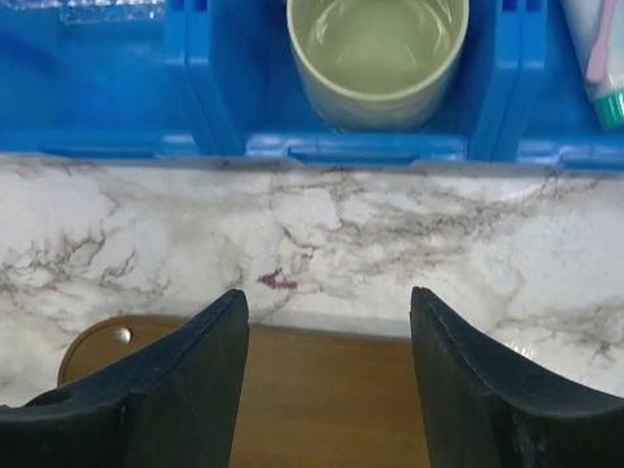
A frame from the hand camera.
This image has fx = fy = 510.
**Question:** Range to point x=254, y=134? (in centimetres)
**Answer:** 29.1

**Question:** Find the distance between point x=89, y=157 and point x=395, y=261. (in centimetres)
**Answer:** 21.1

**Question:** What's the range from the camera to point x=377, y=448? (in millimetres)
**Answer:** 318

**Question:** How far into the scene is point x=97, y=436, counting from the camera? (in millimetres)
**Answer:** 63

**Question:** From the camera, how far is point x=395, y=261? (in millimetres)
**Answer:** 339

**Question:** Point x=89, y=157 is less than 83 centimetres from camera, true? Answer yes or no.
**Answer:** yes

